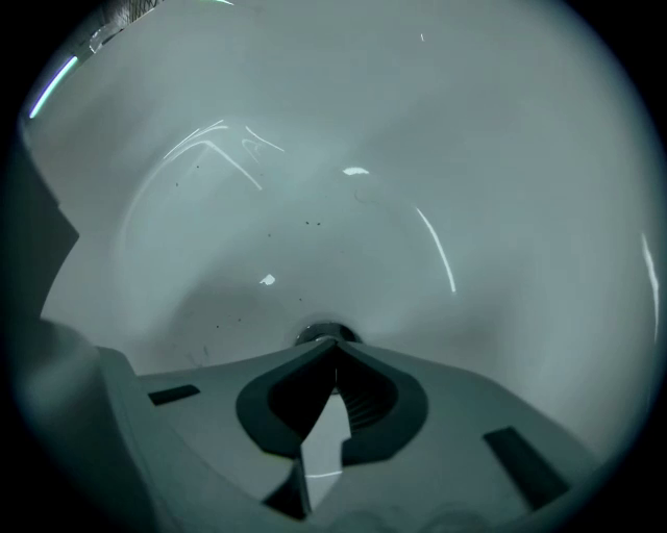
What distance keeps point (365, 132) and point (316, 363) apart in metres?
0.207

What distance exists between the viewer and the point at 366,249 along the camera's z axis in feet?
0.458

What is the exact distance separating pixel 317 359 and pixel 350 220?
121mm

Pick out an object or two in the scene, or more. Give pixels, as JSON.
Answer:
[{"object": "stopper", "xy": [318, 336]}]

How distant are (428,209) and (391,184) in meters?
0.041

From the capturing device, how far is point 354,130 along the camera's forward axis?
13.9 centimetres

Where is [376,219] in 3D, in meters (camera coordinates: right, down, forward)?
(0.039, -0.042, 0.137)

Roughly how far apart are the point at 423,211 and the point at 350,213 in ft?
0.223

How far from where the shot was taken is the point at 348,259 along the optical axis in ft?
0.476

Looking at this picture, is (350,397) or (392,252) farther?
(392,252)

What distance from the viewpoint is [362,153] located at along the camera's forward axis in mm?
143

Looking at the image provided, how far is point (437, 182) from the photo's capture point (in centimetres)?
11.7

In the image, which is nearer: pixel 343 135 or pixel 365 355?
pixel 365 355

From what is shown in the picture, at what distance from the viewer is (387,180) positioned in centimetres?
13.3

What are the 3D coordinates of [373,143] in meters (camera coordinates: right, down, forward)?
(0.040, -0.124, 0.133)

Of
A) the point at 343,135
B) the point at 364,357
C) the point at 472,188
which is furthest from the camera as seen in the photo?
the point at 343,135

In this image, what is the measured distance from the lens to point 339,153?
0.157 meters

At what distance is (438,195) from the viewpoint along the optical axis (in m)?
0.119
